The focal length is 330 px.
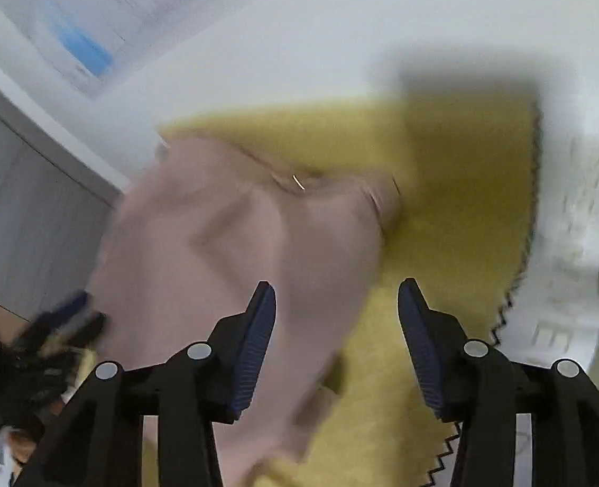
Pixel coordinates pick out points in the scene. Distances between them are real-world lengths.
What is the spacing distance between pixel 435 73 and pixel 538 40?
0.177 feet

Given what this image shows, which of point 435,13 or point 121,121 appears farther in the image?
point 121,121

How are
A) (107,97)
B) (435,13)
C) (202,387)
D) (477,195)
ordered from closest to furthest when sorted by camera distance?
(202,387) < (435,13) < (477,195) < (107,97)

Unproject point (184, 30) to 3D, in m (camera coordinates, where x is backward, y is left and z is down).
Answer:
(-0.181, 0.085, -0.144)

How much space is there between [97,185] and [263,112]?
111.9 centimetres

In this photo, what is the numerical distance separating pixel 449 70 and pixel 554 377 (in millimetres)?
132

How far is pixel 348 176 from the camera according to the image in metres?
0.202

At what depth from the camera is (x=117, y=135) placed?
1.774 ft

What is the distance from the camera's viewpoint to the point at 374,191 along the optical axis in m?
0.188

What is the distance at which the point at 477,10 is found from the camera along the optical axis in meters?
0.089

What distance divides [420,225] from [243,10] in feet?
0.545

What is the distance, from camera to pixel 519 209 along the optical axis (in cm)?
14.4

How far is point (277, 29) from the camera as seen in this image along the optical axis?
0.151 metres

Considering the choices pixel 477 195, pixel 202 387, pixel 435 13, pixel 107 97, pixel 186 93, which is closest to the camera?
pixel 202 387

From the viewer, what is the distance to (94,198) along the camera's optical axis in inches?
41.71

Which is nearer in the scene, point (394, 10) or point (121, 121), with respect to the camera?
point (394, 10)

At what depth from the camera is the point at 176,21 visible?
17.5cm

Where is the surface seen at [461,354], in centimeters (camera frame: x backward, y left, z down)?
(-7.5, -4.1, 3.0)

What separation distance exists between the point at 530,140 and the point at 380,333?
127 mm

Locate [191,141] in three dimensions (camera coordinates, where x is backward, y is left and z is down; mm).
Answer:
(-285, 104, -93)

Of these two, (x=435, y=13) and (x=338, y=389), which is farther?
(x=338, y=389)

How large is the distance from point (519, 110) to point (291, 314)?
14.9 cm

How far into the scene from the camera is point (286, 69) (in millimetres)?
180
